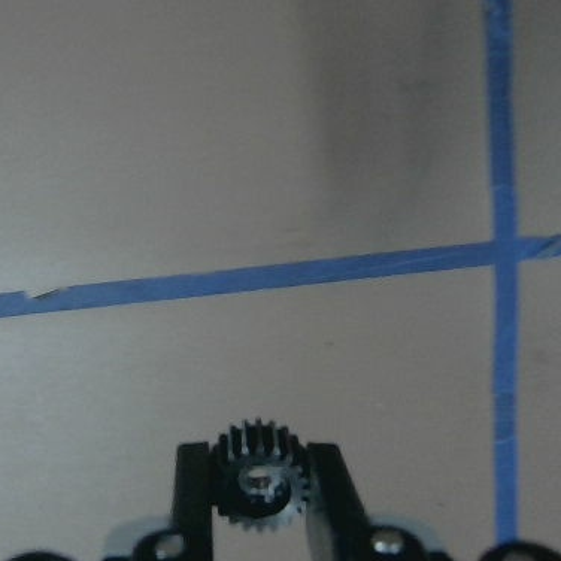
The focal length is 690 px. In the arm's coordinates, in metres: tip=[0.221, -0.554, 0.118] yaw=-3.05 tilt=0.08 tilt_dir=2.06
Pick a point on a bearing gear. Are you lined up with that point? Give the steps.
Bearing gear: pixel (260, 481)
Where the gripper would land: (226, 325)
Gap right in the image ≈ -0.001 m
Gap up in the image ≈ 0.011 m, ignoring height (the point only appears below the landing spot because of the viewpoint)
Image right, in the arm's axes = (cos(yaw), sin(yaw)) = (cos(-3.05), sin(-3.05)) = (-0.996, -0.091)
Image up, in the arm's axes = (-sin(yaw), cos(yaw)) = (0.091, -0.996)
Move = gap right * image right + gap up * image up = -0.001 * (-0.996, -0.091) + 0.011 * (0.091, -0.996) = (0.002, -0.011) m
New position = tip + move = (0.221, -0.554) + (0.002, -0.011) = (0.223, -0.565) m
Distance to move = sqrt(0.002^2 + (-0.011)^2) = 0.011 m
Lined up (within 0.02 m)? 0.011 < 0.02, so yes
